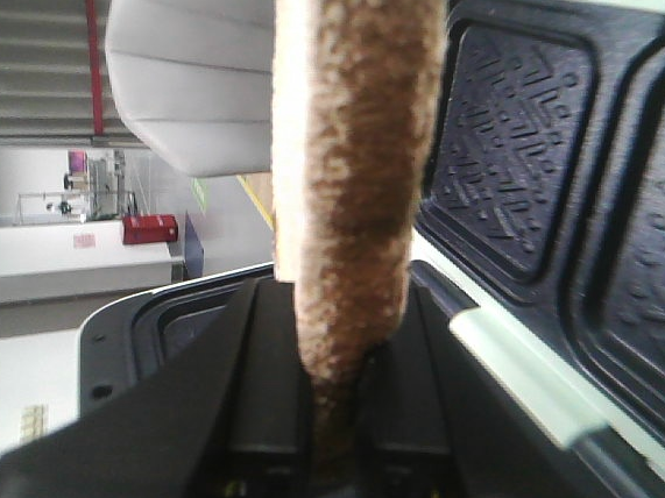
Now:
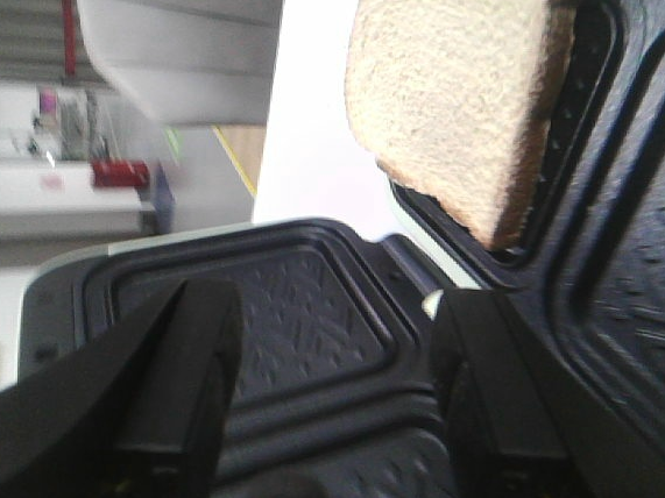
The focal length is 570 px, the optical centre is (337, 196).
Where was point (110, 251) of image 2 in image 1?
[153, 291]
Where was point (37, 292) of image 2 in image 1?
[91, 332]
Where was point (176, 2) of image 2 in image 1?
[198, 60]
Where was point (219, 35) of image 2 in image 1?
[240, 88]
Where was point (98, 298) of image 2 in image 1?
[146, 335]
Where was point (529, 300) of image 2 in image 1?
[544, 312]
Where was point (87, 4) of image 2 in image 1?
[116, 64]
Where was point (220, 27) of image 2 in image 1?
[240, 80]
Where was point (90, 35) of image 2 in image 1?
[119, 97]
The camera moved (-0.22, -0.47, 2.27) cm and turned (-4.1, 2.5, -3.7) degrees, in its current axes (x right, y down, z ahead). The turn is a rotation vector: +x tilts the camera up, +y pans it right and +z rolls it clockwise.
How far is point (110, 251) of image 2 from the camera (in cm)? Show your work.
Same point in image 1: (153, 291)
Lens distortion: small
With the camera's turn undone = (153, 291) rotated by (4.1, -2.5, 3.7) degrees = (122, 238)
Disparity in y = 238 - 251 = -13 px
Pixels from centre = 238 - 196 = 42 px
Depth = (focal length * move down - pixels from centre * move ahead) / disparity = (570 * (-0.47) - 42 * 2.27) / (-13) = (-267.9 - 95.34) / (-13) = -363.24 / (-13) = 27.9 cm
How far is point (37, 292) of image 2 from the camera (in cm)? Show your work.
Same point in image 1: (91, 332)
Lens distortion: small
With the camera's turn undone = (91, 332) rotated by (4.1, -2.5, 3.7) degrees = (57, 275)
Disparity in x = 57 - 37 = 20 px
Pixels from centre = 57 - 337 = -280 px
Depth = (focal length * move right - pixels from centre * move ahead) / disparity = (570 * (-0.22) - (-280) * 2.27) / 20 = (-125.4 - (-635.6)) / 20 = 510.2 / 20 = 25.5 cm
